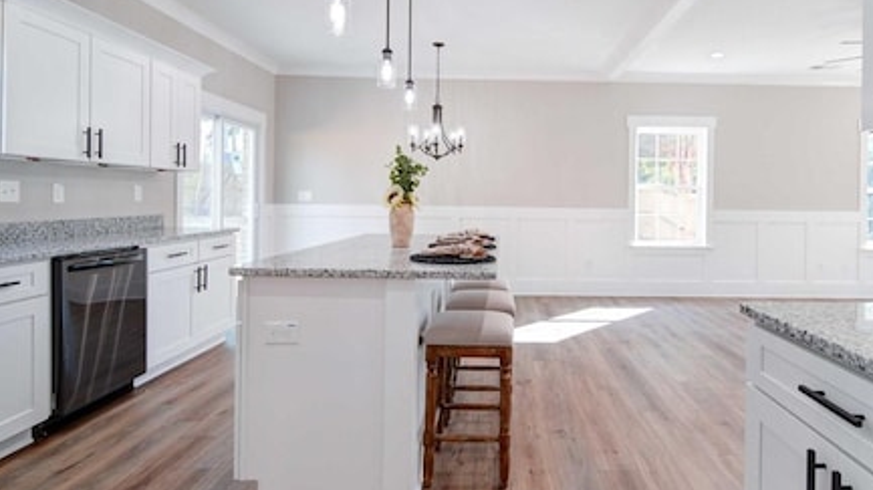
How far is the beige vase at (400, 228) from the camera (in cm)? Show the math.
Edge pixels: (402, 203), (402, 249)
True span ~ 25.8 cm
Span in the image = 249 - 203 = 46 px
Focal length ~ 540 px
Depth = focal length * true span / span in the image = 540 * 25.8 / 46 = 302.9 cm
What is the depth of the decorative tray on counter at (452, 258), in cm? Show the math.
Edge pixels: (410, 258), (495, 260)
True span ~ 36.2 cm
Span in the image = sqrt((495 - 410)**2 + (260 - 258)**2) = 85 px
Depth = focal length * true span / span in the image = 540 * 36.2 / 85 = 230.0 cm
